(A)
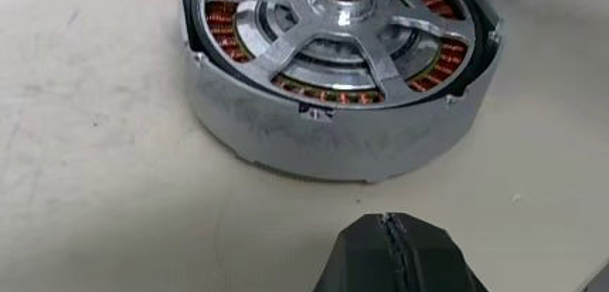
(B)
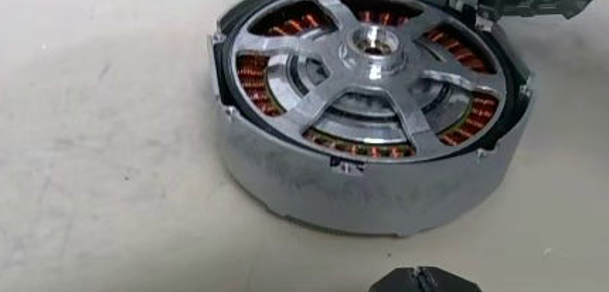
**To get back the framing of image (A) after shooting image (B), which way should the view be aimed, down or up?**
down

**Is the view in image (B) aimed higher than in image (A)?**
yes

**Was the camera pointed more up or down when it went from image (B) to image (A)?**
down

